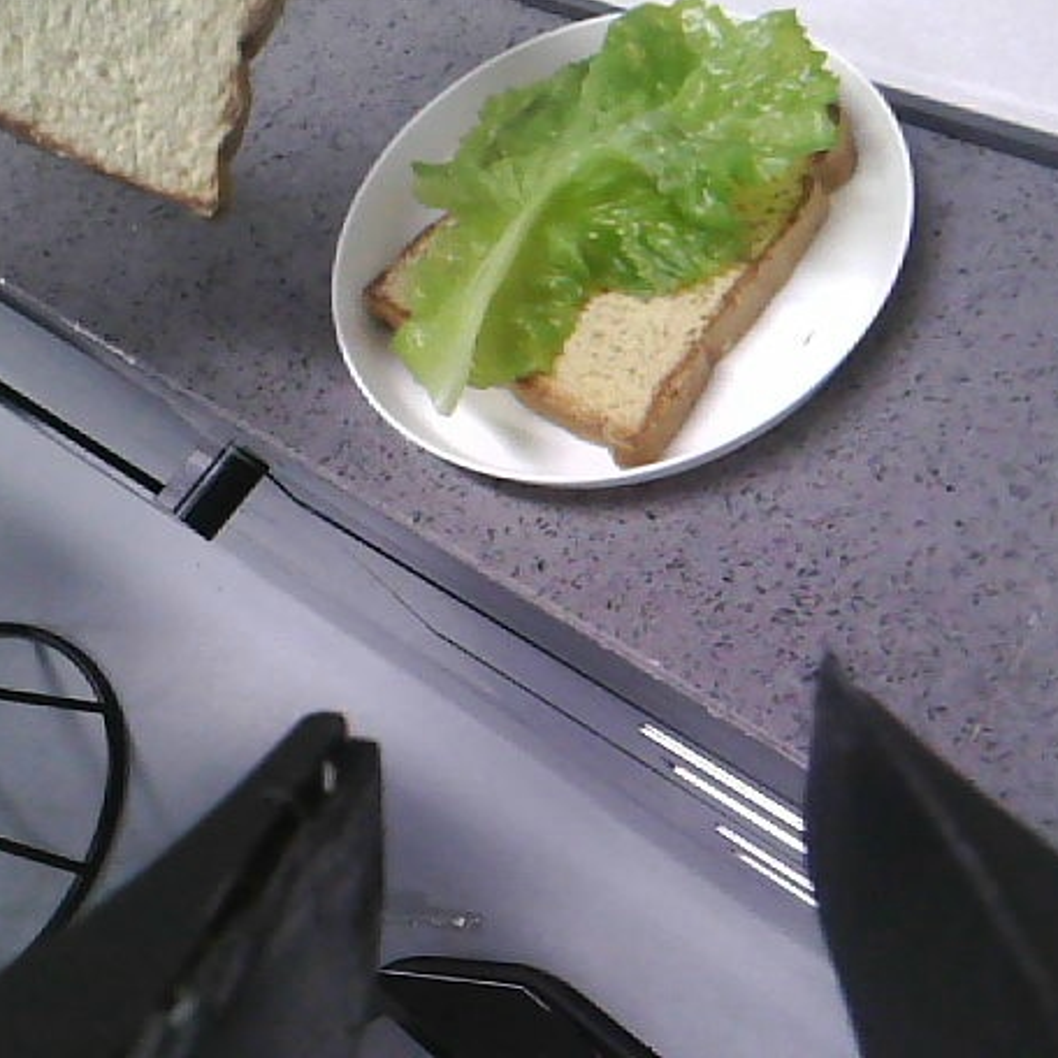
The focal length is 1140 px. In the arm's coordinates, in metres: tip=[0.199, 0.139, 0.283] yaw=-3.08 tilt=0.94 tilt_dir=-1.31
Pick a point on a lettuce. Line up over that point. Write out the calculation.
Lettuce: at (613, 175)
Spot straight below the gripper: (793, 1006)
Gap right in the picture ≈ -0.021 m
Gap up in the picture ≈ 0.215 m
Picture right, in the arm's axes = (cos(yaw), sin(yaw)) = (cos(-3.08), sin(-3.08)) = (-0.998, -0.062)
Picture up, in the arm's axes = (-sin(yaw), cos(yaw)) = (0.062, -0.998)
Move = gap right × picture right + gap up × picture up = -0.021 × (-0.998, -0.062) + 0.215 × (0.062, -0.998) = (0.034, -0.213) m
Goal = tip + move = (0.199, 0.139) + (0.034, -0.213) = (0.233, -0.074) m
Distance to move = √(0.034² + (-0.213)²) = 0.216 m
Already lined up (within 0.02 m)? 0.216 ≥ 0.02, so no
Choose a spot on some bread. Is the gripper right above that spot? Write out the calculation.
Bread: at (98, 49)
Spot straight below the gripper: (793, 1006)
Gap right in the picture ≈ -0.125 m
Gap up in the picture ≈ 0.197 m
Picture right, in the arm's axes = (cos(yaw), sin(yaw)) = (cos(-3.08), sin(-3.08)) = (-0.998, -0.062)
Picture up, in the arm's axes = (-sin(yaw), cos(yaw)) = (0.062, -0.998)
Move = gap right × picture right + gap up × picture up = -0.125 × (-0.998, -0.062) + 0.197 × (0.062, -0.998) = (0.137, -0.189) m
Goal = tip + move = (0.199, 0.139) + (0.137, -0.189) = (0.336, -0.050) m
Distance to move = √(0.137² + (-0.189)²) = 0.233 m
Lined up (within 0.02 m)? 0.233 ≥ 0.02, so no
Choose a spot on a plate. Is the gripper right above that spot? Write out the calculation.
Plate: at (827, 309)
Spot straight below the gripper: (793, 1006)
Gap right in the picture ≈ 0.033 m
Gap up in the picture ≈ 0.182 m
Picture right, in the arm's axes = (cos(yaw), sin(yaw)) = (cos(-3.08), sin(-3.08)) = (-0.998, -0.062)
Picture up, in the arm's axes = (-sin(yaw), cos(yaw)) = (0.062, -0.998)
Move = gap right × picture right + gap up × picture up = 0.033 × (-0.998, -0.062) + 0.182 × (0.062, -0.998) = (-0.022, -0.184) m
Goal = tip + move = (0.199, 0.139) + (-0.022, -0.184) = (0.177, -0.045) m
Distance to move = √((-0.022)² + (-0.184)²) = 0.185 m
Lined up (within 0.02 m)? 0.185 ≥ 0.02, so no
